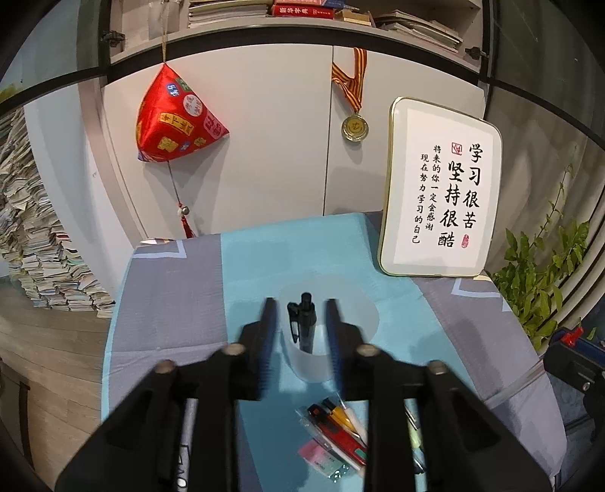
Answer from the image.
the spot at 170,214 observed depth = 21.2 inches
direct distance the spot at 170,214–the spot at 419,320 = 23.6 inches
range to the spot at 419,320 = 10.0 inches
